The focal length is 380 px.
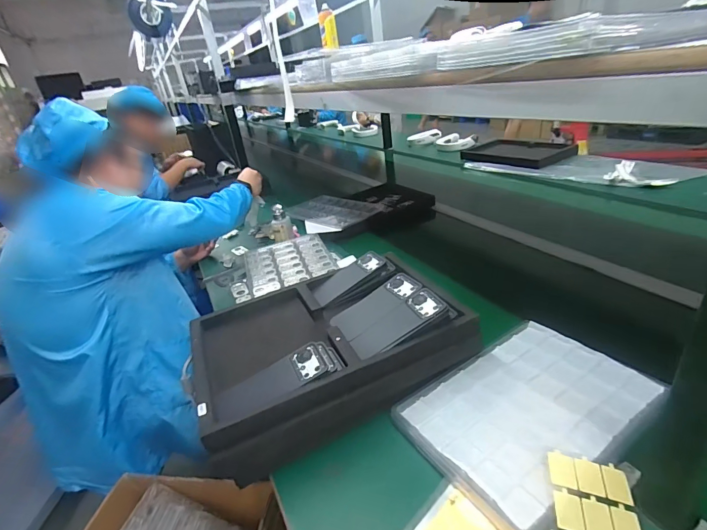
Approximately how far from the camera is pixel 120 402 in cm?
92.7

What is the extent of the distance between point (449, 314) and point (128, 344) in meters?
0.784

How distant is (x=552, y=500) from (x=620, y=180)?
125.5 centimetres

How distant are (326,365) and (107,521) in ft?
2.252

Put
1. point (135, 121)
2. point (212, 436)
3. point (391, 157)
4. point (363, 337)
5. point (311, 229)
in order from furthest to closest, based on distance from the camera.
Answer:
1. point (391, 157)
2. point (135, 121)
3. point (311, 229)
4. point (363, 337)
5. point (212, 436)

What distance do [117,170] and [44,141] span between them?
15.4cm

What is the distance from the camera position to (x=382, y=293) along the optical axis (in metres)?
0.672

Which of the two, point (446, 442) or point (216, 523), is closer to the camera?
point (446, 442)

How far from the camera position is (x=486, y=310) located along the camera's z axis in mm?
852

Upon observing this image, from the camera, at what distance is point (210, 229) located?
0.975m

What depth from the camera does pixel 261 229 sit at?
132.4 centimetres

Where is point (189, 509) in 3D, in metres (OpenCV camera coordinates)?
(-0.368, 0.549, 0.850)

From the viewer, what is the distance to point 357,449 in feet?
1.740

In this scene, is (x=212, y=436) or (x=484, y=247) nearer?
(x=212, y=436)

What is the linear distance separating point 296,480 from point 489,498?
239 mm

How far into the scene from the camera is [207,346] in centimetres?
64.0

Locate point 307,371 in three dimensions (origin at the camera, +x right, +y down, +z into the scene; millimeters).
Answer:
(-65, 150, 532)

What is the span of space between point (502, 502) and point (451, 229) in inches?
40.82

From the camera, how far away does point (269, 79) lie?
1.221 metres

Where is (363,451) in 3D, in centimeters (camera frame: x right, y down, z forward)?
(1.4, 26.1, 52.6)

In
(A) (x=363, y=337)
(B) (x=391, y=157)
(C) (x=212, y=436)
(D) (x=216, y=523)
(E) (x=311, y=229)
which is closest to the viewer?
(C) (x=212, y=436)

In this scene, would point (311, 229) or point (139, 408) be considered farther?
point (311, 229)

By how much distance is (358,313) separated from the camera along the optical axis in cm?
65.7
